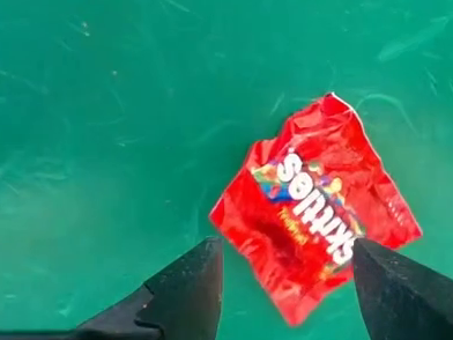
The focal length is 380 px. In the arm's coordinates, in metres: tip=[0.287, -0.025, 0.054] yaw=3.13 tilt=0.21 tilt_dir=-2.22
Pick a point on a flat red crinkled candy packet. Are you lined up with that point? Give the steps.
Flat red crinkled candy packet: pixel (316, 202)
Spot straight below the gripper: (266, 215)
Offset right in the image: about 0.022 m
Offset up in the image: about 0.004 m
Image right, in the arm's axes = (cos(yaw), sin(yaw)) = (cos(3.13), sin(3.13)) = (-1.000, 0.012)
Image up, in the arm's axes = (-sin(yaw), cos(yaw)) = (-0.012, -1.000)
Move = offset right * image right + offset up * image up = 0.022 * (-1.000, 0.012) + 0.004 * (-0.012, -1.000) = (-0.022, -0.004) m
Goal = tip + move = (0.287, -0.025) + (-0.022, -0.004) = (0.265, -0.029) m
Distance to move = sqrt((-0.022)^2 + (-0.004)^2) = 0.022 m
Lined up (within 0.02 m)? 0.022 >= 0.02, so no
